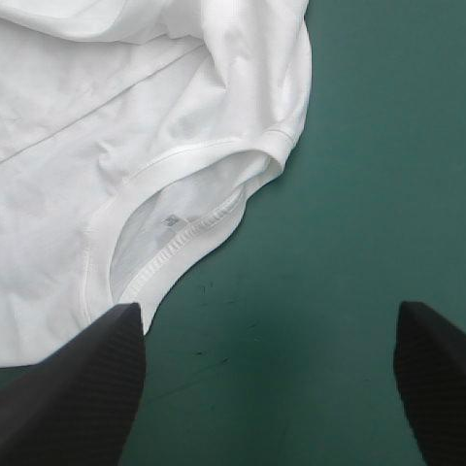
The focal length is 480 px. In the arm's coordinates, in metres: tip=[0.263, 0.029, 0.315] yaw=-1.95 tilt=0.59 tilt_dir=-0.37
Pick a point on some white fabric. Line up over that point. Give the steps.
White fabric: pixel (120, 125)
Spot straight below the gripper: (262, 327)
Error right in the image ≈ -0.115 m
Error up in the image ≈ 0.153 m
Image right, in the arm's axes = (cos(yaw), sin(yaw)) = (cos(-1.95), sin(-1.95)) = (-0.370, -0.929)
Image up, in the arm's axes = (-sin(yaw), cos(yaw)) = (0.929, -0.370)
Move = error right * image right + error up * image up = -0.115 * (-0.370, -0.929) + 0.153 * (0.929, -0.370) = (0.185, 0.050) m
Goal = tip + move = (0.263, 0.029) + (0.185, 0.050) = (0.448, 0.079) m
Length of the move = sqrt(0.185^2 + 0.050^2) = 0.192 m
Lined up before the move (within 0.02 m)? 0.192 >= 0.02, so no
